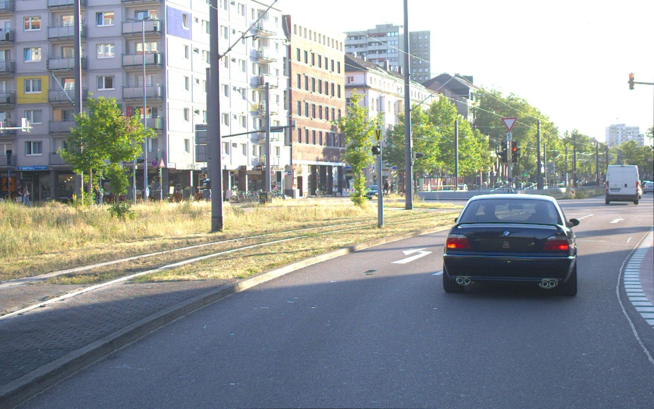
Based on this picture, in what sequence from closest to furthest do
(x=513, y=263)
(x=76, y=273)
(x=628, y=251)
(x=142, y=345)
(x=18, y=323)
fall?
(x=142, y=345) → (x=18, y=323) → (x=513, y=263) → (x=76, y=273) → (x=628, y=251)

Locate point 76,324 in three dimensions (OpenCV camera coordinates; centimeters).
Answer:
(-262, 130, 1234)

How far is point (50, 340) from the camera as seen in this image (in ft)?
36.0

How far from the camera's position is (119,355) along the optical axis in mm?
10207

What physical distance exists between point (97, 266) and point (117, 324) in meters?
9.95

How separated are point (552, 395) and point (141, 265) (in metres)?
14.3

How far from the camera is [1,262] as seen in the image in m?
23.7

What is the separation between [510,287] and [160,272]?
7463 millimetres

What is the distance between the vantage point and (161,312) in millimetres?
13093

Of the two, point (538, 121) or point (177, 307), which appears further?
point (538, 121)

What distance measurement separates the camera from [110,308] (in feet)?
46.0

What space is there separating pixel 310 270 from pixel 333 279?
1.85m

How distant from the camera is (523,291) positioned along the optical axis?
48.9ft

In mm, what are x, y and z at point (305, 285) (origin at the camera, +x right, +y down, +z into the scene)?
(-303, 1292, 17884)

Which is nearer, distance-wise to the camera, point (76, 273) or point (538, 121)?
point (76, 273)

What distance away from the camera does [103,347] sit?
10189mm

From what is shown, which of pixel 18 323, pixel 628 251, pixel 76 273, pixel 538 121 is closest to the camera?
pixel 18 323

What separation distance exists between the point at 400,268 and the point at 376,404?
13.2 metres

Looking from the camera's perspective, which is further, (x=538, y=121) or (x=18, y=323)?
(x=538, y=121)

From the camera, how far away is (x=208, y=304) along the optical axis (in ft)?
46.2

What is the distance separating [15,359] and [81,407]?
215 cm

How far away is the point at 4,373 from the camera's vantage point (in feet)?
29.5

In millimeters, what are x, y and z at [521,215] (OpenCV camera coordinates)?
(2511, 194, 14890)
